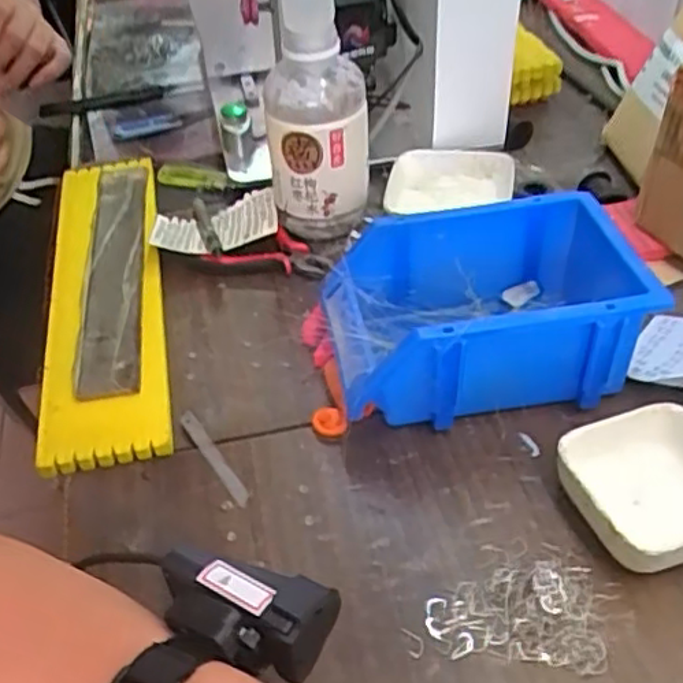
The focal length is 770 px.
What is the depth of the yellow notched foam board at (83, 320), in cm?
58.2
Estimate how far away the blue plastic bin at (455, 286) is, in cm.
48.3
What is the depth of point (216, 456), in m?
0.457
